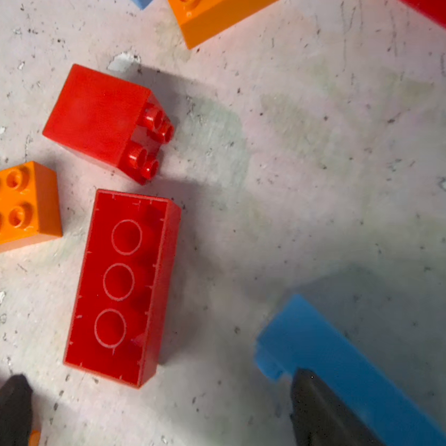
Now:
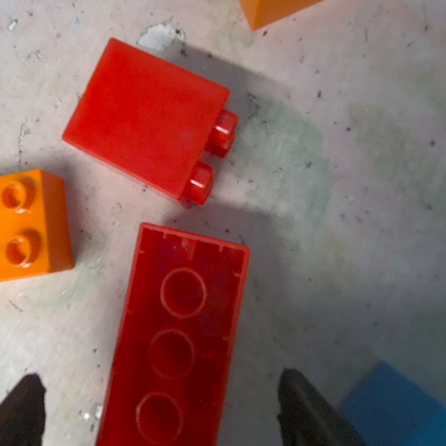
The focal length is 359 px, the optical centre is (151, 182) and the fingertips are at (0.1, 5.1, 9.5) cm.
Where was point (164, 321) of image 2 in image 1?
[114, 258]
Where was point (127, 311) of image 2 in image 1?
[87, 252]
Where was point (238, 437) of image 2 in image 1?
[182, 355]
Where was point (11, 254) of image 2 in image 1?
[12, 220]
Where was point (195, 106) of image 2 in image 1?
[128, 103]
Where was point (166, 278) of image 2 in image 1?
[115, 227]
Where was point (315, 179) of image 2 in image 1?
[237, 154]
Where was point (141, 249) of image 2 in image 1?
[97, 208]
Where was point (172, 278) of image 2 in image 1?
[119, 227]
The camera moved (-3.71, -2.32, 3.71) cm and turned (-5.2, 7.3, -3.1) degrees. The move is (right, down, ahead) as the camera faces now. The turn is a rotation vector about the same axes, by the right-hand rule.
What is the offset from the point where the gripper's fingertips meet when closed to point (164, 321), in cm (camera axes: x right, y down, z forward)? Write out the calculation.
In image 1: (114, 258)
Lens distortion: small
Without the rotation = (114, 258) rotated by (5.2, -7.3, 3.1) degrees = (65, 222)
Parallax in x = 65 - 164 = -99 px
Pixels from centre = 65 - 151 = -86 px
Depth = (focal length × move right - pixels from centre × move ahead) / parallax = (359 × (-3.71) - (-86) × 3.71) / (-99) = (-1331.89 - (-319.06)) / (-99) = -1012.83 / (-99) = 10.2 cm
Right of the camera ≈ 0.4 cm
Down from the camera ≈ 3.7 cm
From the fingertips = (right, down, depth) - fingertips = (0.4, 3.7, 10.2) - (0.1, 5.1, 9.5) = (0.3, -1.4, 0.7) cm
Between the fingers? maybe
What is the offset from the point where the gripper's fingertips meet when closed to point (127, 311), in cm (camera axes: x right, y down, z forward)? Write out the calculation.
In image 1: (87, 252)
Lens distortion: small
Without the rotation = (87, 252) rotated by (5.2, -7.3, 3.1) degrees = (37, 215)
Parallax in y = 215 - 311 = -96 px
Pixels from centre = 215 - 182 = 33 px
Depth = (focal length × move down - pixels from centre × move ahead) / parallax = (359 × (-2.32) - 33 × 3.71) / (-96) = (-832.88 - 122.43) / (-96) = -955.31 / (-96) = 10.0 cm
Right of the camera ≈ -0.7 cm
Down from the camera ≈ 3.3 cm
From the fingertips = (right, down, depth) - fingertips = (-0.7, 3.3, 10.0) - (0.1, 5.1, 9.5) = (-0.8, -1.8, 0.5) cm
Between the fingers? maybe
